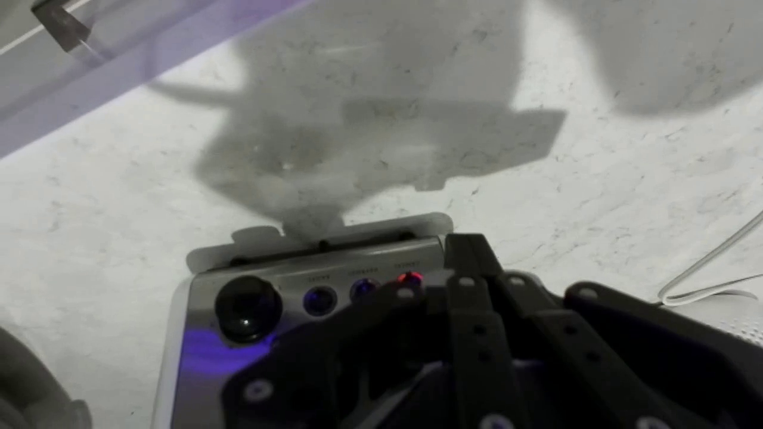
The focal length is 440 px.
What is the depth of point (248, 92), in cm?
17.3
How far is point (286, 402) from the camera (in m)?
0.084
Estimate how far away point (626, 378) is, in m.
0.080
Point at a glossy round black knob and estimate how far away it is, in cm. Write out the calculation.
Position in the image: (247, 310)
Opposite edges: (233, 279), (263, 338)
Size in pixels = √((263 - 233)² + (338 - 279)²) = 66 px
Physical size ≈ 3.0 cm
Depth = focal length · physical size / size in pixels = 440 · 3.0 / 66 = 20.0 cm
